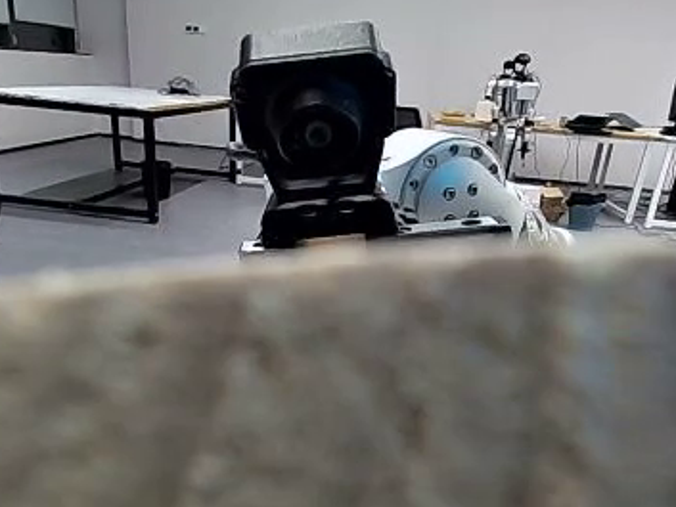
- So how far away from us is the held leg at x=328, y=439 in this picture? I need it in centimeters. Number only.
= 4.9
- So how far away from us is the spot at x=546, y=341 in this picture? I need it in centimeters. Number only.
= 5.0
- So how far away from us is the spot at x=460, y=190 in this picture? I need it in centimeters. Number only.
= 28.7
